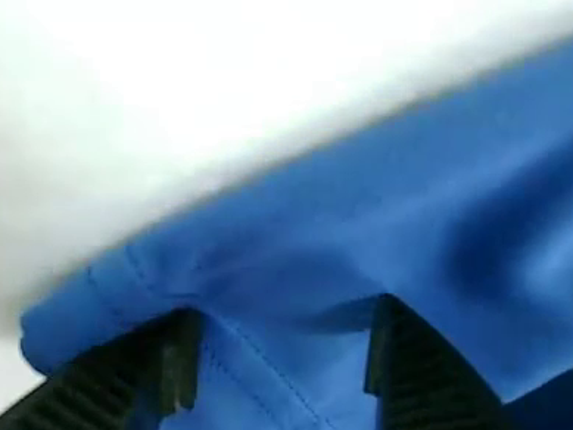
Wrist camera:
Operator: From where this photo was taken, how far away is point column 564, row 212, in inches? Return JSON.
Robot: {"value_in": 5.1}
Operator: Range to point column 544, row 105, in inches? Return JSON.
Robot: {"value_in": 4.5}
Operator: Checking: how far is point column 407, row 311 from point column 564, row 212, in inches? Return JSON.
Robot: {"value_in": 1.4}
